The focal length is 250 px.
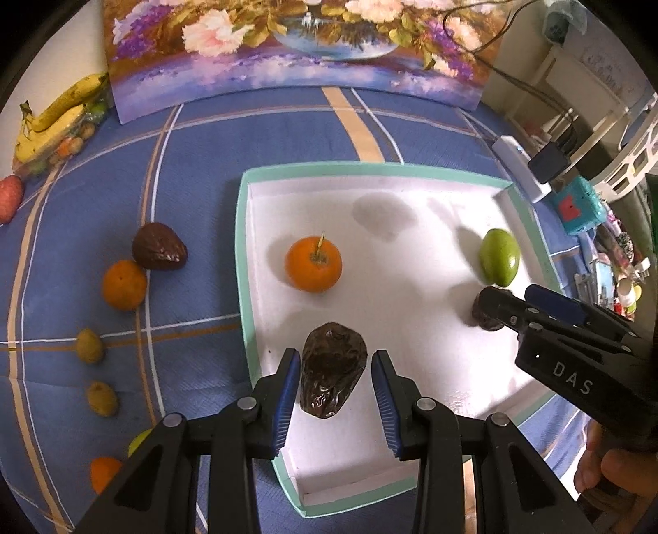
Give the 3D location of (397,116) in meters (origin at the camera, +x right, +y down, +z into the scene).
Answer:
(0.083, -0.223, 0.261)

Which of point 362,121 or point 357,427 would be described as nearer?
point 357,427

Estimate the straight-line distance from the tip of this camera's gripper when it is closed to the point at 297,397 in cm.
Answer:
4.2

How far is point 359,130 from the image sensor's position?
0.756 feet

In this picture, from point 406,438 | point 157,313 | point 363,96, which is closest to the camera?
point 406,438

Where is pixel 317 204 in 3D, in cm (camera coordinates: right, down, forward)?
(-1.2, -6.7, 19.3)

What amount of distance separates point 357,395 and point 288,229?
5.00 inches

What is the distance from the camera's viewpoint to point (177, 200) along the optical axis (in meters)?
0.17

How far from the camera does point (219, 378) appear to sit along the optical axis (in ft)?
0.47

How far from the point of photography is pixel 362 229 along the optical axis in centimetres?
19.3

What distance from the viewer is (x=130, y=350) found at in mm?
134

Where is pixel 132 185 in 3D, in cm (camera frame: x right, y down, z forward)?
(-19.2, -10.0, 17.0)

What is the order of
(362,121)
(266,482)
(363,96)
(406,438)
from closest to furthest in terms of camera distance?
(406,438) < (266,482) < (362,121) < (363,96)

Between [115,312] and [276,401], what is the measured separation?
159mm

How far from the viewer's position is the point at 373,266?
0.605 ft

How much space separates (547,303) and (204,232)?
0.885ft

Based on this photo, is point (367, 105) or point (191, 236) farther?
point (367, 105)

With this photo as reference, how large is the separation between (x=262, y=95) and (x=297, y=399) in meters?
0.33

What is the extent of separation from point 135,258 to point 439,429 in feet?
0.64

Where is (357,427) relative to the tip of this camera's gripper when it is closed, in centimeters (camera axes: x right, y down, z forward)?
(1.6, 5.6, 1.6)

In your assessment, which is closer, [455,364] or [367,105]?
[455,364]

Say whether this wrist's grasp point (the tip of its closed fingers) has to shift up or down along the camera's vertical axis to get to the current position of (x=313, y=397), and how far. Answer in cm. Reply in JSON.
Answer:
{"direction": "down", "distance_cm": 2.5}

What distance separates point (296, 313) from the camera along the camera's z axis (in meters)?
0.16

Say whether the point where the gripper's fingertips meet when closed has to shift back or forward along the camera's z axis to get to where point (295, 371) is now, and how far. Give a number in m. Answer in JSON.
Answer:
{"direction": "back", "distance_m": 0.026}

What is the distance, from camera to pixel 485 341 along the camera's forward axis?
182 mm

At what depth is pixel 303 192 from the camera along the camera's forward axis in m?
0.19

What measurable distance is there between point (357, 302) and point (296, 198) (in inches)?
3.73
